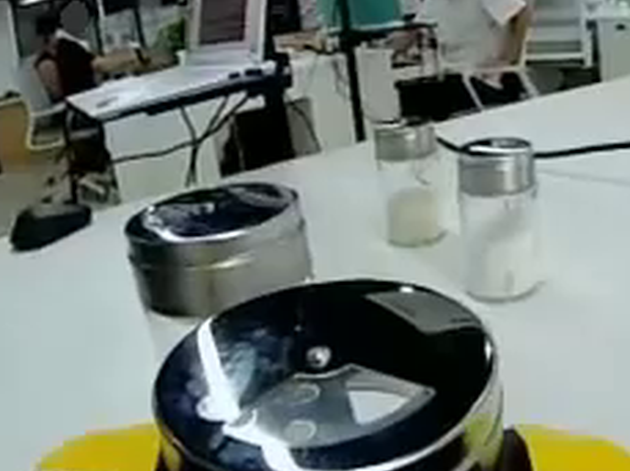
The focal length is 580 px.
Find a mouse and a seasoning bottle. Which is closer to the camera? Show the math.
Mouse: at (48, 224), depth ≈ 55.0 cm
Seasoning bottle: at (408, 155), depth ≈ 40.0 cm
Depths: 40.0 < 55.0
Closer: seasoning bottle
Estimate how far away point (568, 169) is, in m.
0.533
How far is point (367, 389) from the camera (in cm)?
7.8
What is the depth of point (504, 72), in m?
2.420
